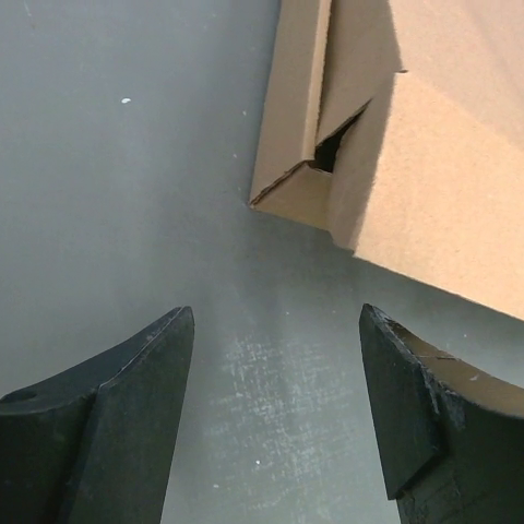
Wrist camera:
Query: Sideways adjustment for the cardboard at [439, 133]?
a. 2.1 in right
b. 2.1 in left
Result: a
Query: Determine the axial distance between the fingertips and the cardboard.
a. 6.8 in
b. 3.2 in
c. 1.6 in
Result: c
